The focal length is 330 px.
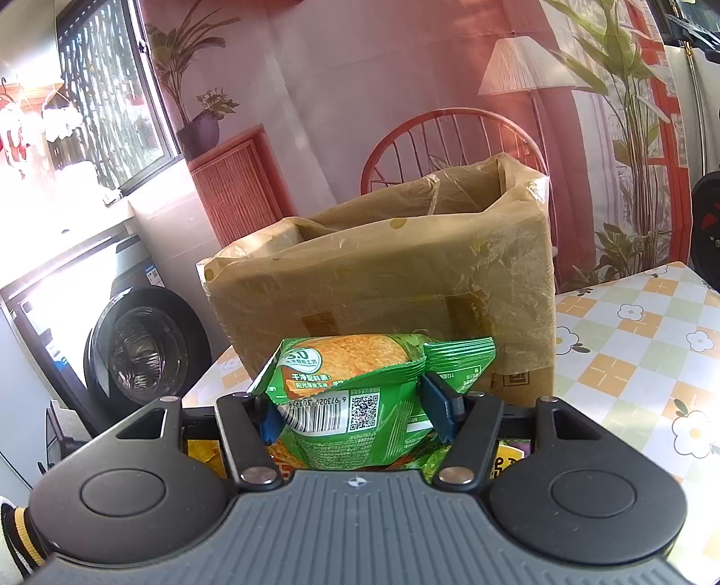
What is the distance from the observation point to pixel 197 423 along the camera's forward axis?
3.36 inches

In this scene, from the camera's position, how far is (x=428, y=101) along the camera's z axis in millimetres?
554

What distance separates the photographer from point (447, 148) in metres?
0.592

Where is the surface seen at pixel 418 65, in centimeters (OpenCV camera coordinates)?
(11.8, -44.1, 52.3)

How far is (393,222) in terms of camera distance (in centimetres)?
19.8

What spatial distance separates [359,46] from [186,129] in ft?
1.314

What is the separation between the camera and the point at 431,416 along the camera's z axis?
0.112 m

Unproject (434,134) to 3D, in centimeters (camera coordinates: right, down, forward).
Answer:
(14.9, -31.2, 58.3)

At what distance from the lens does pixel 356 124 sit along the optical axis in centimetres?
58.8

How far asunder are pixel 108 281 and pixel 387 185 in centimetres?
91.1

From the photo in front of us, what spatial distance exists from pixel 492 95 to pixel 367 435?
66.3 cm

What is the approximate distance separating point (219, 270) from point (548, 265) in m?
0.252

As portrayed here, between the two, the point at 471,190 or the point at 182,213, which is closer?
the point at 471,190

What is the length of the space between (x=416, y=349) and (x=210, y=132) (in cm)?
67.4

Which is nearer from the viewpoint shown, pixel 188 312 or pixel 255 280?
pixel 255 280

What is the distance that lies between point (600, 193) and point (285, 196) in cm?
70.6

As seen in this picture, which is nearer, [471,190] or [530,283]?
[530,283]

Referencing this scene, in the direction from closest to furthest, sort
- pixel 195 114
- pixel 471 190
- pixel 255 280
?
1. pixel 255 280
2. pixel 471 190
3. pixel 195 114

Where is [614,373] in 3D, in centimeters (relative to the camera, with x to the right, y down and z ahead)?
(27.8, 8.3, 27.8)

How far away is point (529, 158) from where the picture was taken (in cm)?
58.0

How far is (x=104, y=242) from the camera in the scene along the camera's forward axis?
91.0 cm

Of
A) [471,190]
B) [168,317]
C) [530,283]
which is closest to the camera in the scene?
[530,283]

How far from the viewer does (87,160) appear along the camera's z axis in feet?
3.955
